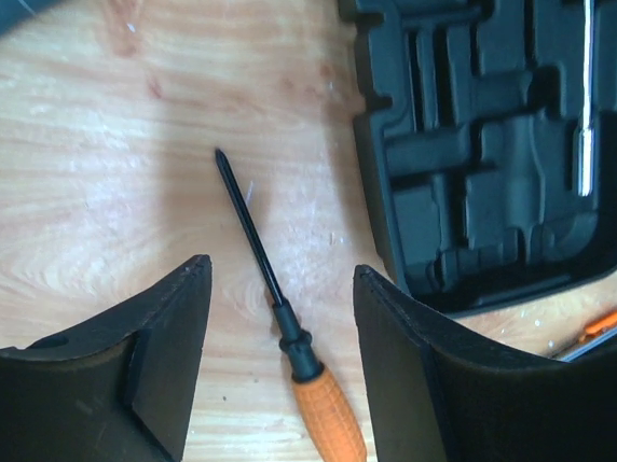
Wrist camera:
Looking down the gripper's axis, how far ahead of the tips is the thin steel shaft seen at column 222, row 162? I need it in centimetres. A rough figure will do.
6 centimetres ahead.
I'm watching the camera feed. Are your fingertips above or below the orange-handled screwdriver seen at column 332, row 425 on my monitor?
In the picture, the fingertips are above the orange-handled screwdriver seen at column 332, row 425.
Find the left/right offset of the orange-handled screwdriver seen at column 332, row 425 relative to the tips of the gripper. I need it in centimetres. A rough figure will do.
3 centimetres right, approximately.
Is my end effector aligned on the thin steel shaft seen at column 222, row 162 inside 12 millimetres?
no
